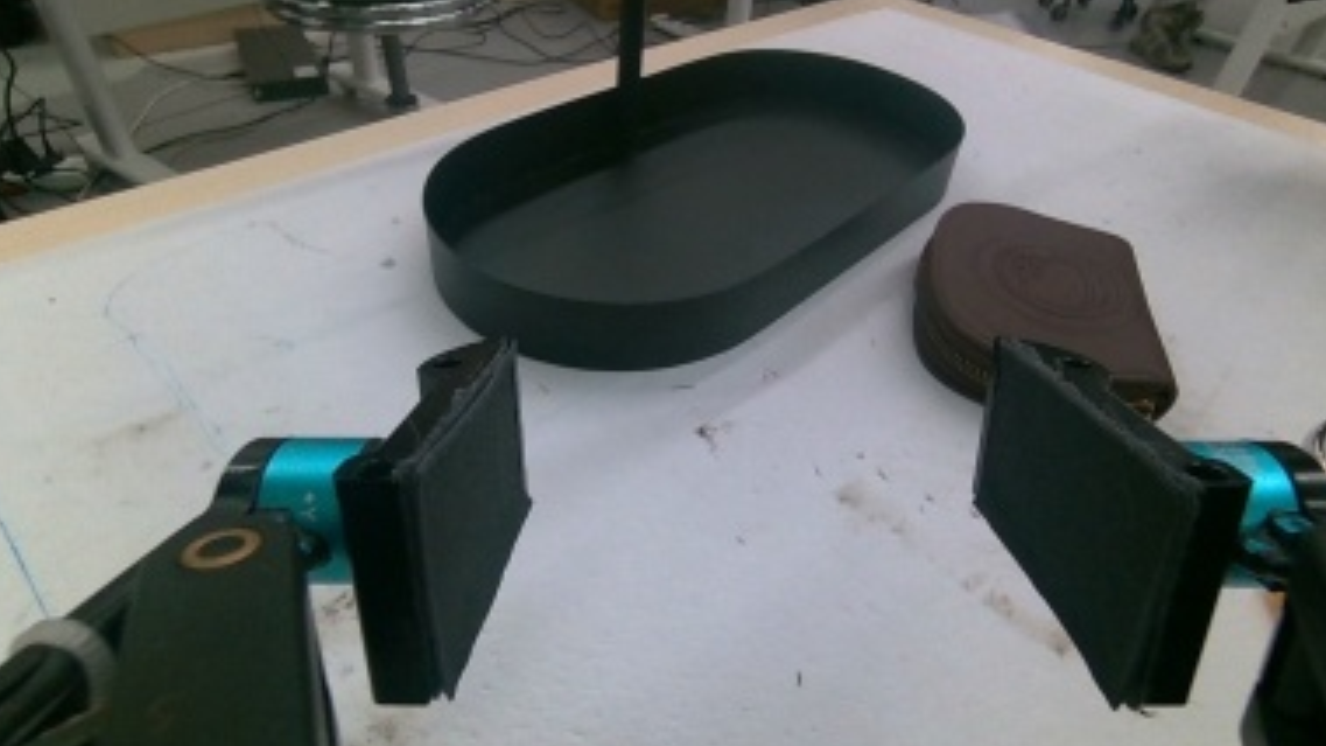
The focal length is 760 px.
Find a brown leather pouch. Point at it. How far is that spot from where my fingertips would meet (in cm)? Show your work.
Where the fingertips would meet: pixel (755, 423), depth ≈ 11.2 cm
Brown leather pouch: pixel (1026, 278), depth ≈ 28.6 cm
Forward = object depth - fingertip depth = 28.6 - 11.2 = 17.4 cm
Right of the fingertips ≈ 12.0 cm
Down from the fingertips ≈ -4.4 cm
Total distance = sqrt(forward^2 + right^2 + down^2) = sqrt(17.4^2 + 12.0^2 + (-4.4)^2) = 21.6 cm
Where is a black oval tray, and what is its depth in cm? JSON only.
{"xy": [652, 211], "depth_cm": 35.5}
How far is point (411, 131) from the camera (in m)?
0.42
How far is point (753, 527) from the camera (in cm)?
22.3
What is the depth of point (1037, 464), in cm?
9.4
